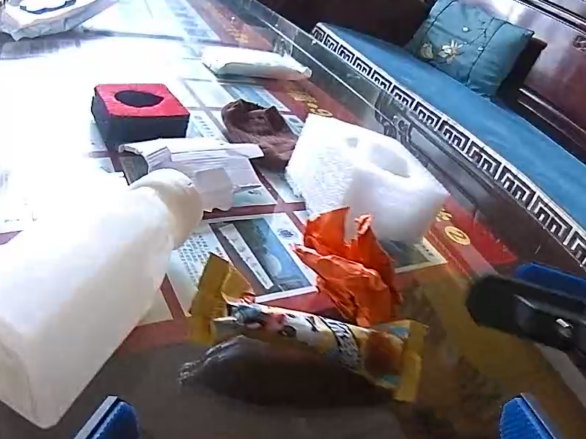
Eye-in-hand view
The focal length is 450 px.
(1) How wide is the orange crumple from the gripper's point of view?
Solution: Approx. 3.8 centimetres.
(2) What's the span of the orange crumple along its longest direction?
Solution: Approx. 6.1 centimetres.
(3) In three-dimensional space, how far apart are the orange crumple at (356, 272) and the white plastic bottle at (38, 318)?
Solution: Approx. 13.9 centimetres.
